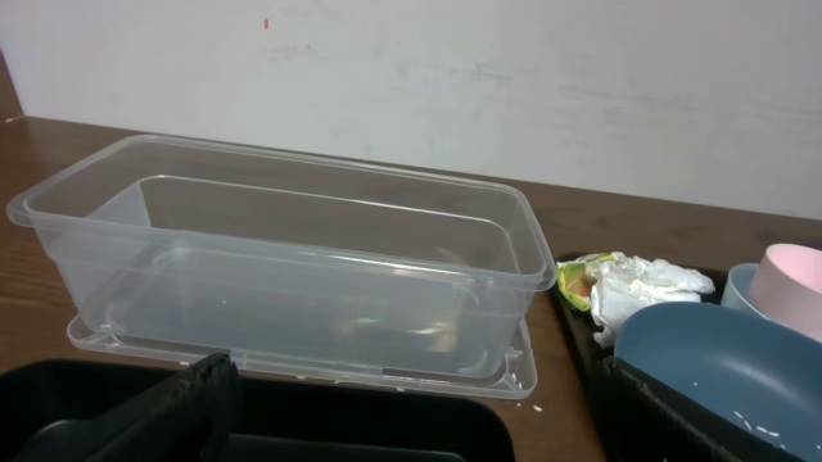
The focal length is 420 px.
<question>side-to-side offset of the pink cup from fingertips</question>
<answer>right: 28.4 cm</answer>
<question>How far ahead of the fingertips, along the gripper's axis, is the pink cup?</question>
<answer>19.5 cm</answer>
